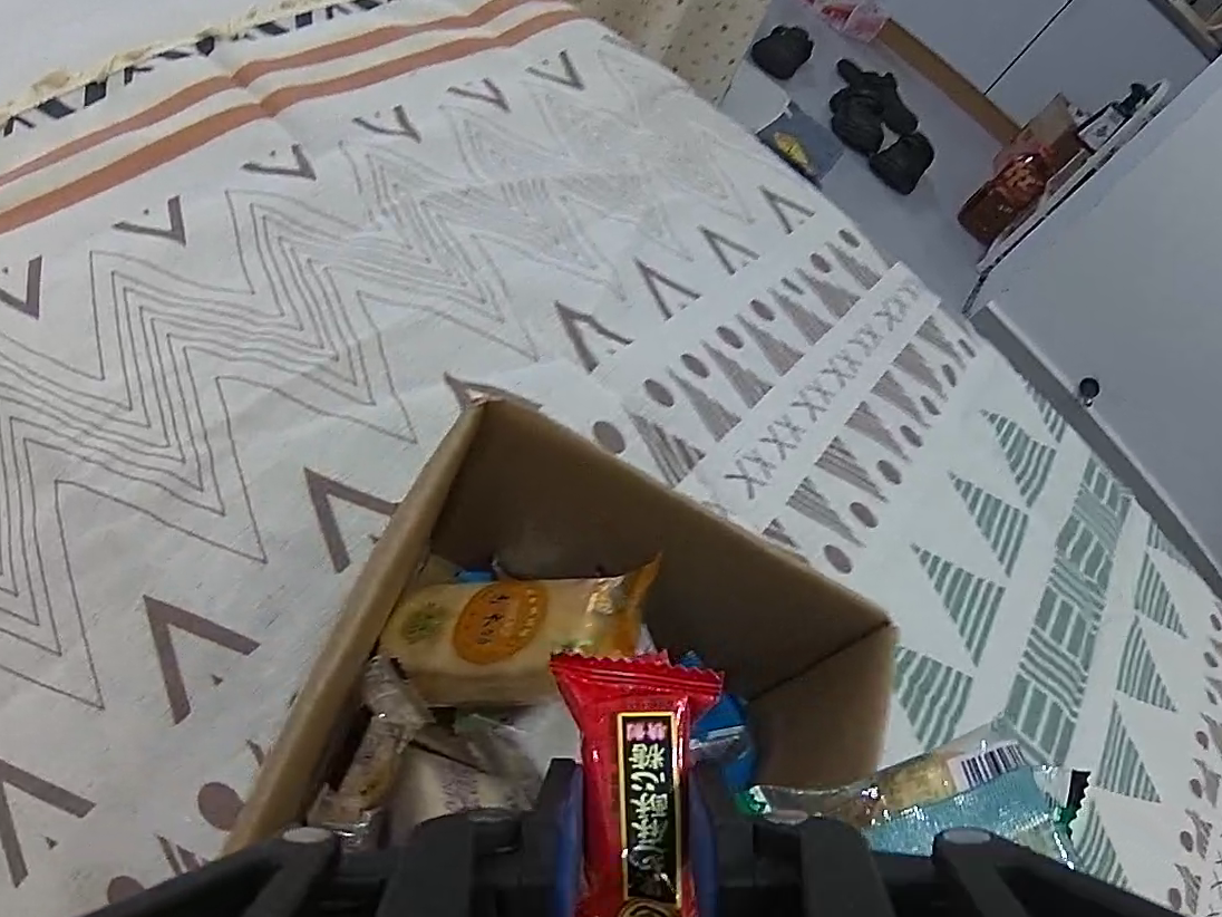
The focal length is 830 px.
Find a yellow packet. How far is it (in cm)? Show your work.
Position in the image: (463, 639)
Edges: (515, 579), (530, 702)
Apparent size = sqrt((530 - 515)**2 + (702 - 579)**2) = 124 px
Actual size ~ 3.7 cm
Depth = focal length * actual size / apparent size = 830 * 3.7 / 124 = 24.8 cm
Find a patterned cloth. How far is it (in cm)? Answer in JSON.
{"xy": [97, 403], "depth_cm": 27.9}
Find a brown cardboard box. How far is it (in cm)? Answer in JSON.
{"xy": [519, 489], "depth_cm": 26.3}
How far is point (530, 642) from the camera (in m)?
0.23
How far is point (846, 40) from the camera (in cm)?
197.8
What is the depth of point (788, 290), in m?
0.52
